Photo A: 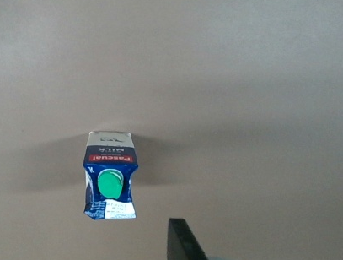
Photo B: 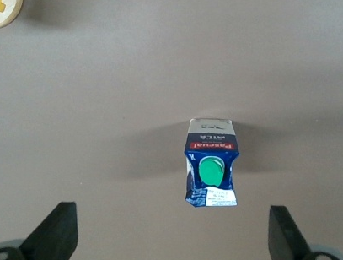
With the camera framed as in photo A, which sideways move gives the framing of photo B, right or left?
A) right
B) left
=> B)
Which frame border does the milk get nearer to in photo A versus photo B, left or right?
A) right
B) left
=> B)
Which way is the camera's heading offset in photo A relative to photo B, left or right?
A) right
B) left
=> A)
